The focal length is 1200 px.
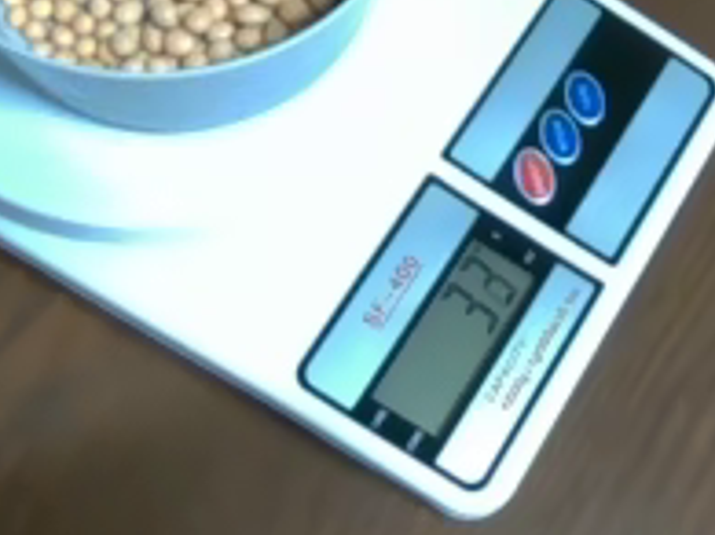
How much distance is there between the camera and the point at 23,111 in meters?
0.312

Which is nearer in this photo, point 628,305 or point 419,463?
point 419,463

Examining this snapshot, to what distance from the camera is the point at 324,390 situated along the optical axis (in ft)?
0.986

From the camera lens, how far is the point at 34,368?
1.068 feet

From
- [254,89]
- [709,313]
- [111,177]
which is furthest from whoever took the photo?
[709,313]

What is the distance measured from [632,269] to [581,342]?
0.087ft

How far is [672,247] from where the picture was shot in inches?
13.30

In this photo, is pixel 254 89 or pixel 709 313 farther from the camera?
pixel 709 313

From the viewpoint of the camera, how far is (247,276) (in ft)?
1.020

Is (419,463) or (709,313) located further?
(709,313)

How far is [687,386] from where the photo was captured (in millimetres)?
321

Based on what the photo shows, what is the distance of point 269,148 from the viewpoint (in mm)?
313

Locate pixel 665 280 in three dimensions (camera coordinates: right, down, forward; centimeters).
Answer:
(8.8, 0.4, 33.4)

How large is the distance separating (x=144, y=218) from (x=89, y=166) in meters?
0.019

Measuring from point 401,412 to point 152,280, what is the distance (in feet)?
0.236

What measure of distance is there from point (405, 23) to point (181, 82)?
0.287 feet

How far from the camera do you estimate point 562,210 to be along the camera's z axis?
32.3cm

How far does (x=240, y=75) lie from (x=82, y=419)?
4.08 inches

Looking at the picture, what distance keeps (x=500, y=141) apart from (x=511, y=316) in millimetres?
50

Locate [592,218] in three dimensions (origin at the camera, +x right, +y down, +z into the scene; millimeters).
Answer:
(65, -13, 323)

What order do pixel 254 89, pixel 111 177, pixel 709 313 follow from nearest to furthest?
pixel 254 89 < pixel 111 177 < pixel 709 313

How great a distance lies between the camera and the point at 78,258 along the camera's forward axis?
31.8 cm

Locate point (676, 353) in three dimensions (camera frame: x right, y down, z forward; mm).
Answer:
(89, 24, 325)
